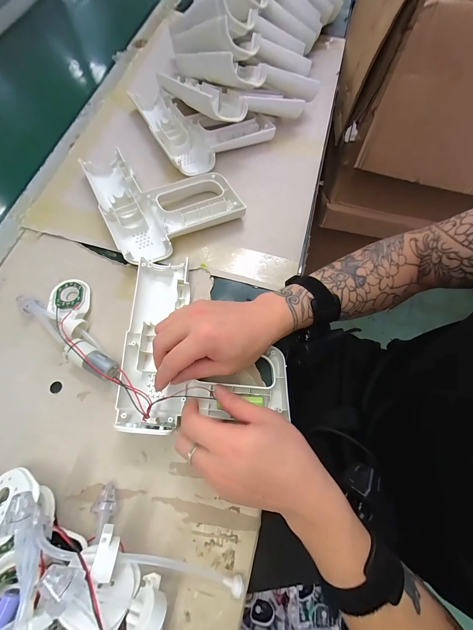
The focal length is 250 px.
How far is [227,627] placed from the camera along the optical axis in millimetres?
228

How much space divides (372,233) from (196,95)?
58.1cm

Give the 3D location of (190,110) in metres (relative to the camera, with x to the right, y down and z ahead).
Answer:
(-0.077, -0.344, 0.421)

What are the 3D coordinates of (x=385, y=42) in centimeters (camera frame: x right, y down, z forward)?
(22.3, -41.0, 37.7)

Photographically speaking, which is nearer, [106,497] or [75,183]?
[106,497]

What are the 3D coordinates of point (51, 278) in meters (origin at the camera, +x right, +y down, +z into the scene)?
(-0.254, -0.051, 0.345)

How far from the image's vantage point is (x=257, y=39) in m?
0.396

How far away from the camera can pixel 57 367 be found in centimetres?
30.3

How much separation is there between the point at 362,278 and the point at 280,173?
10.06 inches

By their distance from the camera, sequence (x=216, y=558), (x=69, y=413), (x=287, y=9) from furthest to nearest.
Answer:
(x=287, y=9) → (x=69, y=413) → (x=216, y=558)

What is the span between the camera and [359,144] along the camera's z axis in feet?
1.711

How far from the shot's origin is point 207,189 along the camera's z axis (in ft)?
1.286

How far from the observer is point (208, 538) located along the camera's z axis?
0.817 ft

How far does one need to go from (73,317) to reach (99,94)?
486 mm

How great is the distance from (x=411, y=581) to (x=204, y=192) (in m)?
0.499

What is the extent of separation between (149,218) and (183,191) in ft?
0.214

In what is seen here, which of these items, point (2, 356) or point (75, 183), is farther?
point (75, 183)

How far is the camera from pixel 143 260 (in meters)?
0.327

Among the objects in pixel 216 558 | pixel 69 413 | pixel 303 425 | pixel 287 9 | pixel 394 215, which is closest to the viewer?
pixel 216 558

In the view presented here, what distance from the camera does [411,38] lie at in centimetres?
36.0

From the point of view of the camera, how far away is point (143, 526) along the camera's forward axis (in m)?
0.252

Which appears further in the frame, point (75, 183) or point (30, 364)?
point (75, 183)

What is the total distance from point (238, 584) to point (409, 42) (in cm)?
70.4
